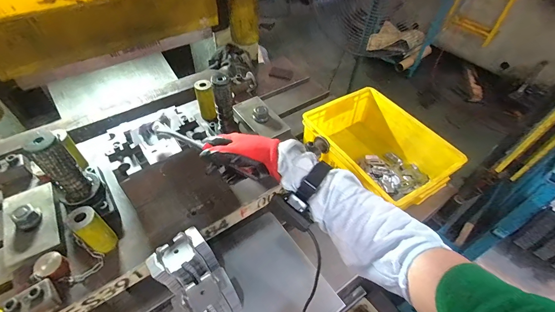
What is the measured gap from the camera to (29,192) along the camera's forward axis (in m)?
0.56

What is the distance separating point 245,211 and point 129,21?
15.55 inches

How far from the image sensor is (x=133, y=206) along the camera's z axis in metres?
0.56

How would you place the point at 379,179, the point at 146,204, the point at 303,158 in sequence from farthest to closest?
the point at 379,179
the point at 146,204
the point at 303,158

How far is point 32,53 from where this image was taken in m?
0.28

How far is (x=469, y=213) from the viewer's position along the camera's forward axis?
1.00 m

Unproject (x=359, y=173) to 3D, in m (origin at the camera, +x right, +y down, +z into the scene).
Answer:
(0.188, 0.040, 0.651)

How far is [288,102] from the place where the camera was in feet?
3.42

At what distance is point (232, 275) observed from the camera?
0.61m

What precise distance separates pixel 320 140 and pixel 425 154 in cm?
32.8

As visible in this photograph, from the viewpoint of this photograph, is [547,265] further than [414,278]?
Yes

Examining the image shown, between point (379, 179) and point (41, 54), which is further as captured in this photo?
point (379, 179)

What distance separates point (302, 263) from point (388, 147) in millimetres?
460

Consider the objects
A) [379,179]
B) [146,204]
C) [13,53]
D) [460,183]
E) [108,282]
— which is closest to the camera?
[13,53]

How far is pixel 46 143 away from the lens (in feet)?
1.42

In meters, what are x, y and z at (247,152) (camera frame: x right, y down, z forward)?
(-0.045, -0.006, 0.429)

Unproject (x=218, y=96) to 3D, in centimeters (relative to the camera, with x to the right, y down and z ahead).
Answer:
(-11.9, -12.0, 57.6)

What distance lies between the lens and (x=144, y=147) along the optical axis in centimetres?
54.4

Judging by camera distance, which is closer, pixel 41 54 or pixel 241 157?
pixel 41 54

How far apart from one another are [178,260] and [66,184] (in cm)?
24.1

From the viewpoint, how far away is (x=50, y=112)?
1202mm

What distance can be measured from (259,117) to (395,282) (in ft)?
1.56

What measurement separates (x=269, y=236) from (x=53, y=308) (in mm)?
396
